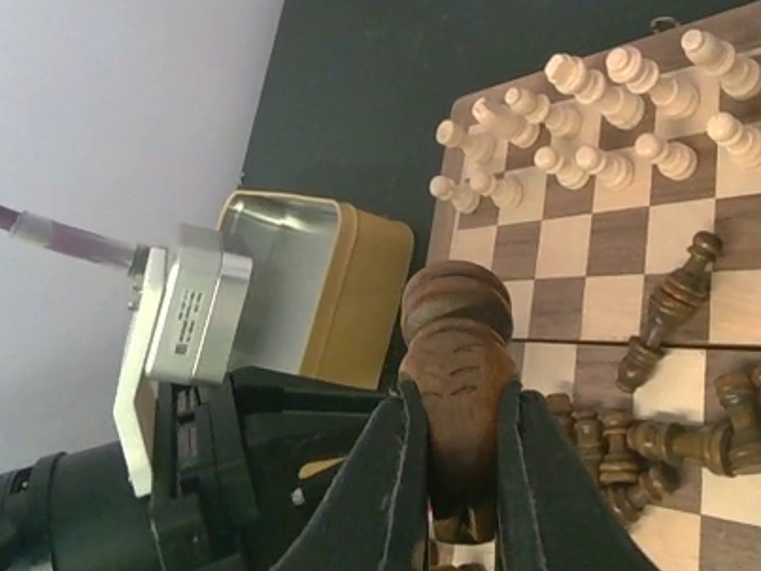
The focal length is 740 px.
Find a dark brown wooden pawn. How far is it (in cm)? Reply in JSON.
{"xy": [754, 454], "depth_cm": 23.8}
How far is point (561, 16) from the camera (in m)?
0.43
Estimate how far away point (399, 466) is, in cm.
7.1
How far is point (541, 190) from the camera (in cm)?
36.9
